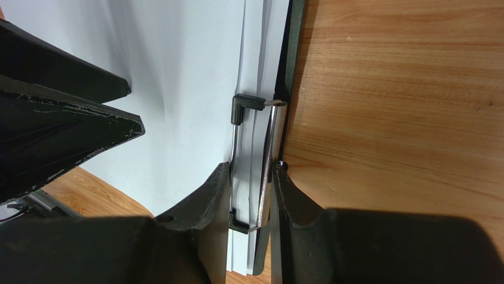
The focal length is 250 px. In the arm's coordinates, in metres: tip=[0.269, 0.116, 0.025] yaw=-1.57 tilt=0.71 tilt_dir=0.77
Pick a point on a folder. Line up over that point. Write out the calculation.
Folder: pixel (291, 59)
Where the gripper would land: (253, 166)
Error right in the image: about 0.020 m
Error up in the image: about 0.062 m
Image right, in the arm's axes = (cos(yaw), sin(yaw)) = (cos(-1.57), sin(-1.57)) = (0.001, -1.000)
Image up, in the arm's axes = (-sin(yaw), cos(yaw)) = (1.000, 0.001)
Move = error right * image right + error up * image up = 0.020 * (0.001, -1.000) + 0.062 * (1.000, 0.001) = (0.062, -0.020) m
Goal = tip + move = (0.269, 0.116) + (0.062, -0.020) = (0.331, 0.096) m
Length of the move = sqrt(0.062^2 + (-0.020)^2) = 0.065 m
Lined up before the move (within 0.02 m)? 0.065 >= 0.02, so no
